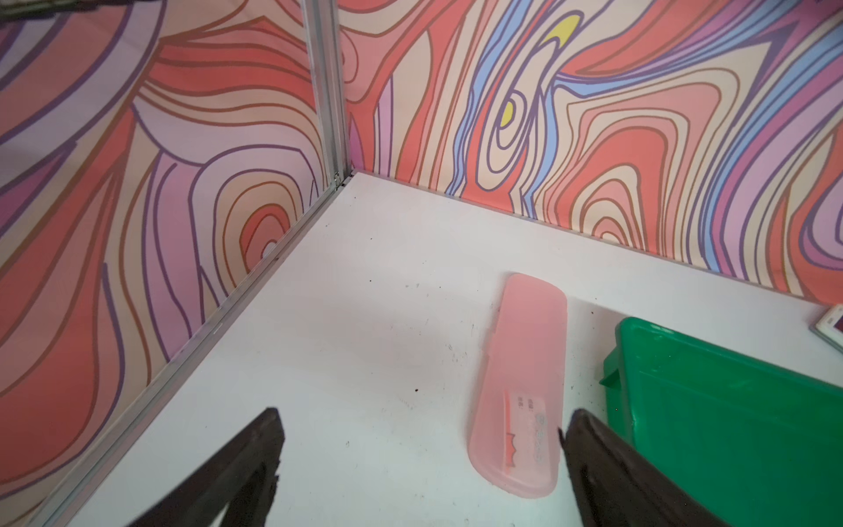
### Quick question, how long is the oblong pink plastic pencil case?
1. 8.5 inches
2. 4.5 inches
1

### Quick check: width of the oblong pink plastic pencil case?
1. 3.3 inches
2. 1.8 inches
1

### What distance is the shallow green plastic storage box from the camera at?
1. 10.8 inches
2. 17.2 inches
1

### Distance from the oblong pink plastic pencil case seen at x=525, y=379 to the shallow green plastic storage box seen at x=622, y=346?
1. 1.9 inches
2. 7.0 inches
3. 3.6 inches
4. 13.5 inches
3

